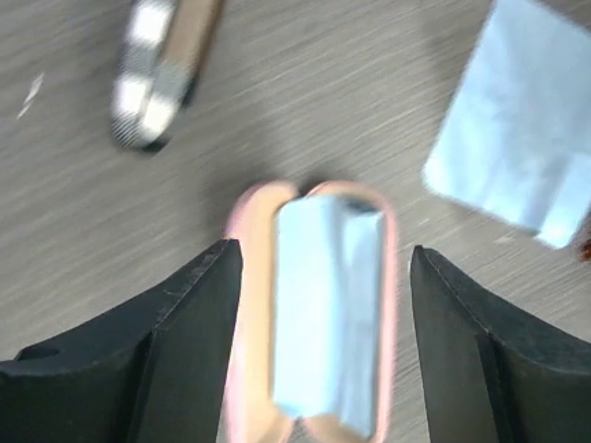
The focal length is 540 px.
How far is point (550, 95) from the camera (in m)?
0.351
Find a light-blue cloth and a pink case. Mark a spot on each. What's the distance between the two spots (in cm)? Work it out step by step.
Light-blue cloth: pixel (542, 114), depth ≈ 35.2 cm
Pink case: pixel (259, 430), depth ≈ 30.2 cm
Offset in the image plane ≈ 25.9 cm
Depth offset = 35.2 − 30.2 = 5.0 cm
Straight-line distance = √(offset in the image plane² + depth offset²) = √(25.9² + 5.0²) = 26.4 cm
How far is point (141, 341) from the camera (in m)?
0.079
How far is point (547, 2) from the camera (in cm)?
34.2
